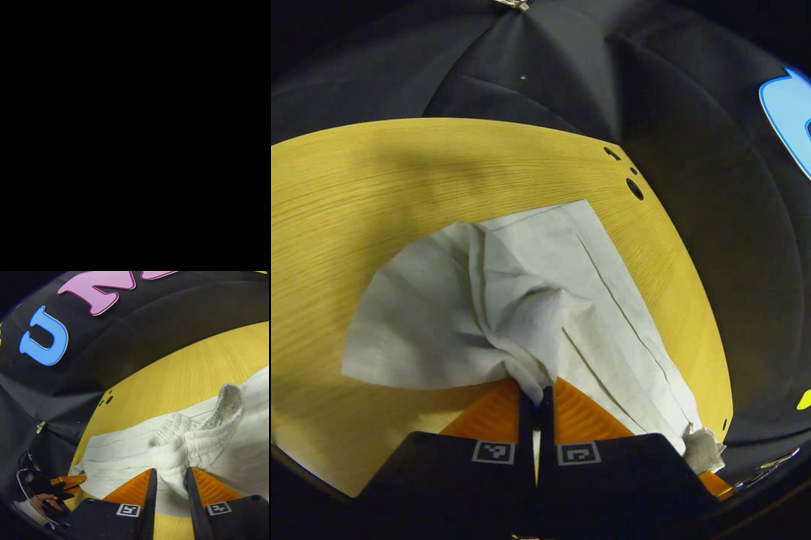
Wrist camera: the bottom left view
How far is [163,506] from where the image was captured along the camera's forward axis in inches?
5.17

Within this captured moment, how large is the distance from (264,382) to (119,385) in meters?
0.590

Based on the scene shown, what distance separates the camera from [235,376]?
201 mm

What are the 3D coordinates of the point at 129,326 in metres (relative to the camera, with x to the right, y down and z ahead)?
(-0.035, -0.302, 0.391)

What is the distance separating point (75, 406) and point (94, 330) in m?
0.525

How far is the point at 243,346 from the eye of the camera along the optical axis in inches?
9.12

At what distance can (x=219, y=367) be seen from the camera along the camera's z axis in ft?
0.823

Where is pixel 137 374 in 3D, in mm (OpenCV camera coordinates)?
(8, -153, 582)

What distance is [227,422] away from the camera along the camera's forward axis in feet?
0.437

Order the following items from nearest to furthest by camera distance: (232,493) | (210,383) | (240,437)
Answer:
(232,493)
(240,437)
(210,383)

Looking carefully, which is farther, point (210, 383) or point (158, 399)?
point (158, 399)

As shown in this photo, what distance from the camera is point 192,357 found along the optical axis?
14.25 inches

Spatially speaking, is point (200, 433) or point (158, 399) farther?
point (158, 399)

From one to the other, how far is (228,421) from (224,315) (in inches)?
16.76

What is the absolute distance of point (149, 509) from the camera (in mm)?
64

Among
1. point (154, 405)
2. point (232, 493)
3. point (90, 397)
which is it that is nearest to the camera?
point (232, 493)

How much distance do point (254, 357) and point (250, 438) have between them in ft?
0.698

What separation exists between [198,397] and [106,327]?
0.408 metres

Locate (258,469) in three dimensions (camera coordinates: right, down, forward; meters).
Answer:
(0.126, 0.079, 0.084)

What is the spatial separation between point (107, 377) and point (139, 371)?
160 mm

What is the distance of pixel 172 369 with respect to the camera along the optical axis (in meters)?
0.394

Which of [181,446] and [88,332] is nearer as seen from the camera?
[181,446]

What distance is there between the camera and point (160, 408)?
0.311 metres
